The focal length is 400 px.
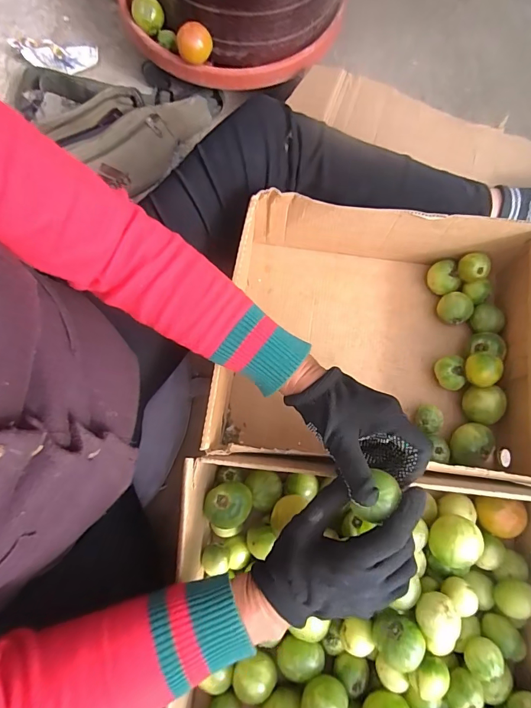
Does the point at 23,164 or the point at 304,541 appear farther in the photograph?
the point at 304,541

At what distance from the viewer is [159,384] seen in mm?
497

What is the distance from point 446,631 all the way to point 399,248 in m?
0.405

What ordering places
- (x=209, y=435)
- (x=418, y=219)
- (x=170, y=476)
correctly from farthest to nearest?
(x=170, y=476) → (x=418, y=219) → (x=209, y=435)

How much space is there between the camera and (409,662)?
347mm

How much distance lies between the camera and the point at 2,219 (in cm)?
24.5

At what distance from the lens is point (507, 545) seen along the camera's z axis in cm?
41.7

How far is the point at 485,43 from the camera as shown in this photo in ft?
2.563

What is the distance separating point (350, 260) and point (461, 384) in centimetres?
20.6

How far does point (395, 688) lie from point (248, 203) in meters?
0.491

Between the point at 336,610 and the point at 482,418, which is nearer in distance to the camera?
the point at 336,610

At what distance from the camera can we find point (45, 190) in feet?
0.845

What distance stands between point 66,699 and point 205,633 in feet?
0.313

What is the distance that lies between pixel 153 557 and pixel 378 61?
0.877m

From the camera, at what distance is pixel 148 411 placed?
1.589 feet

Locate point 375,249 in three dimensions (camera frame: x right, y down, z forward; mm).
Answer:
(140, -131, 508)

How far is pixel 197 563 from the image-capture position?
383mm

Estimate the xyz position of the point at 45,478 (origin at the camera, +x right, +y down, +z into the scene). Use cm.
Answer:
(-14.2, 8.0, 26.4)

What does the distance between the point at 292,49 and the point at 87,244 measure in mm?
505

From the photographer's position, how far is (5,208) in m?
0.243

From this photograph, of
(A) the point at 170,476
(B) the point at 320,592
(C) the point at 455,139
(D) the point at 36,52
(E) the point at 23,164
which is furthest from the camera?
(D) the point at 36,52

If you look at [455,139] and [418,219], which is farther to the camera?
[455,139]

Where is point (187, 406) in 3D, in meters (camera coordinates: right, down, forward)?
(-0.100, 0.068, 0.526)
